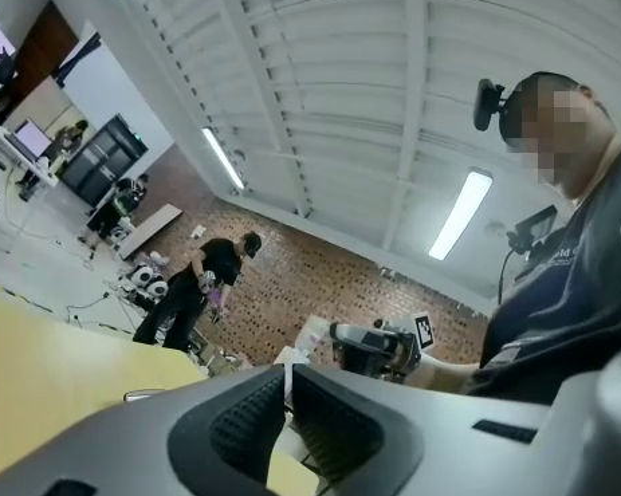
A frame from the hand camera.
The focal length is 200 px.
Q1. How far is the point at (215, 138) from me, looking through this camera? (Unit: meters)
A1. It's roughly 2.53 m from the lens.

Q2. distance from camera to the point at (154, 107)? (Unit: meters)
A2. That's 2.51 m.

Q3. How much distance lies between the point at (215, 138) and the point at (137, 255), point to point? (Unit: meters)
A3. Estimated: 3.18 m.

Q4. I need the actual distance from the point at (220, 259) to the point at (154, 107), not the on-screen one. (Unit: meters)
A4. Roughly 3.18 m in a straight line.

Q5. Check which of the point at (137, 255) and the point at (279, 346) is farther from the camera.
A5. The point at (137, 255).

